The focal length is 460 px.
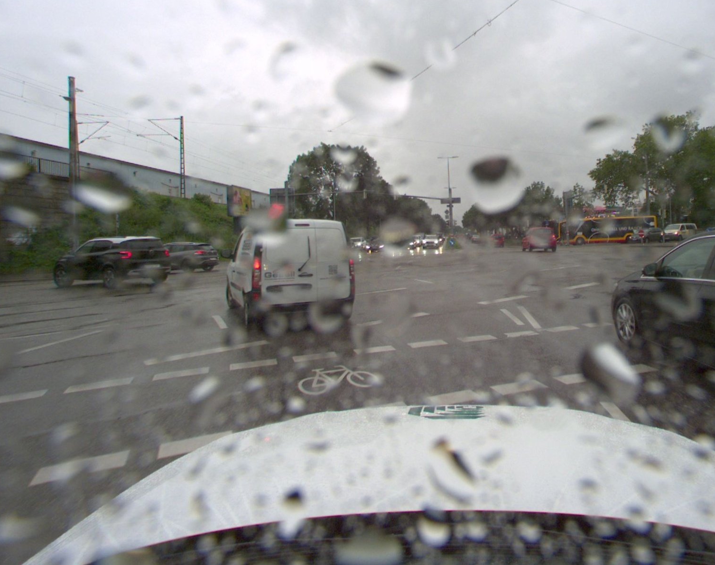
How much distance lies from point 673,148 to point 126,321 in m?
67.5

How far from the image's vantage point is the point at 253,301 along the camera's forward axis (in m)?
7.24

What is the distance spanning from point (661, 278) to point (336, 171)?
52.3 meters

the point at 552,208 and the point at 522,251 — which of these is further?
the point at 552,208

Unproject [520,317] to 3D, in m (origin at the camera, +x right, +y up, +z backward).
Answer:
(2.87, -0.62, -7.78)

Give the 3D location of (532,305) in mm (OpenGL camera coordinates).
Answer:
(3512, -472, -8822)

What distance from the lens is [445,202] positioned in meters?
47.0

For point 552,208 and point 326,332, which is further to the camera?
point 552,208

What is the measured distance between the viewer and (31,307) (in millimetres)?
12952

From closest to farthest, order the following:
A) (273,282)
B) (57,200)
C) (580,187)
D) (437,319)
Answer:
(273,282) → (437,319) → (57,200) → (580,187)

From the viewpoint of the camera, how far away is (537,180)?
70.7 metres

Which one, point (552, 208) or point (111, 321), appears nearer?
point (111, 321)

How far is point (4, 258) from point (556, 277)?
32.9m

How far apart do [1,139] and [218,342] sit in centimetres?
7029

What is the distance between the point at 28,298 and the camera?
14826 millimetres

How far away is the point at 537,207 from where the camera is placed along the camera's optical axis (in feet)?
226

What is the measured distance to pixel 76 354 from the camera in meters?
7.10

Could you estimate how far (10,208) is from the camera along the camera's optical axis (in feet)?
106

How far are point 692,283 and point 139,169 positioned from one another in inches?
3661

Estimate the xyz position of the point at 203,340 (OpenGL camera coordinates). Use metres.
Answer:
(-2.09, -0.78, -7.18)

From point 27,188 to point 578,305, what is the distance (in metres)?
36.0

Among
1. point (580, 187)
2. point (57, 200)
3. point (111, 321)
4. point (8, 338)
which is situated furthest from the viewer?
point (580, 187)

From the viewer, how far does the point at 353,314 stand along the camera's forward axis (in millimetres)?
7636
